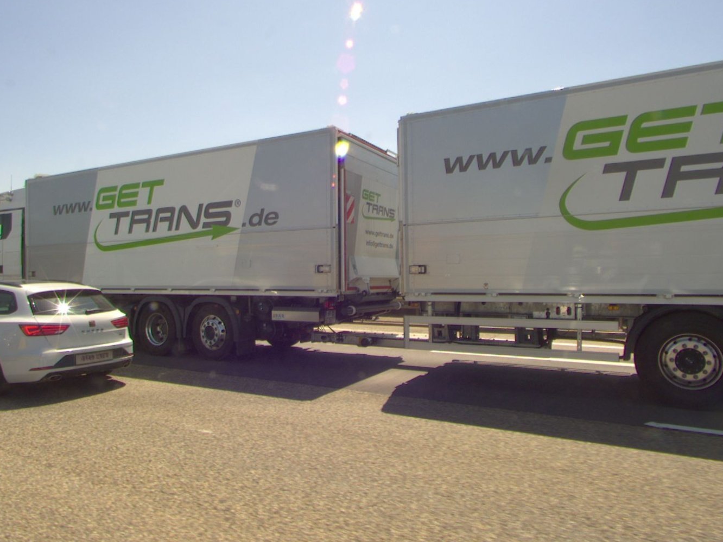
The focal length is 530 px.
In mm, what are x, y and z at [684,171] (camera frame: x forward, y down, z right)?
(6127, -1044, 3498)

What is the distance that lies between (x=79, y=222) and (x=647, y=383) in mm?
10642

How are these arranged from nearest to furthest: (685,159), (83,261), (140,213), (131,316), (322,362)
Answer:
(685,159) < (131,316) < (322,362) < (140,213) < (83,261)

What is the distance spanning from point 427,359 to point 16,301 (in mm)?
6526

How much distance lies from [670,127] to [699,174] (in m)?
0.59

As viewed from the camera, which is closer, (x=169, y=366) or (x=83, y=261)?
(x=169, y=366)

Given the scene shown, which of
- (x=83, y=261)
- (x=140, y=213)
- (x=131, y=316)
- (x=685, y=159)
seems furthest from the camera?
(x=83, y=261)

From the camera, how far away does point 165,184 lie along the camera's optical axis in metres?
9.78

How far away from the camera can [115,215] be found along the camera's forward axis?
10.4m

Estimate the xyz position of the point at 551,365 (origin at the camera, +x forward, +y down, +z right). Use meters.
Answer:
(9.11, 1.51, 3.12)

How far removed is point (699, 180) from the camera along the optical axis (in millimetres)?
6057

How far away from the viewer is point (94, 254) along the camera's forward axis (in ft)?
34.6

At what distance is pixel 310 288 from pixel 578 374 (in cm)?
427

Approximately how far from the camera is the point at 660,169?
6194 millimetres

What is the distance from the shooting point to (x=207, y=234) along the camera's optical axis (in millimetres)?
9219

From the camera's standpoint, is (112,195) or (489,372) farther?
(112,195)

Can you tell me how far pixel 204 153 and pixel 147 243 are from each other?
6.90 ft

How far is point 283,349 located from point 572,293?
5.93 m

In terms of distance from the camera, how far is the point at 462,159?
719cm

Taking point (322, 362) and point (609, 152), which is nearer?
point (609, 152)

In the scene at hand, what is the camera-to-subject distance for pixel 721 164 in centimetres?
596

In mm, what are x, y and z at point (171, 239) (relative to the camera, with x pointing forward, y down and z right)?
(9626, -557, -3529)

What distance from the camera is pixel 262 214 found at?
8.67m
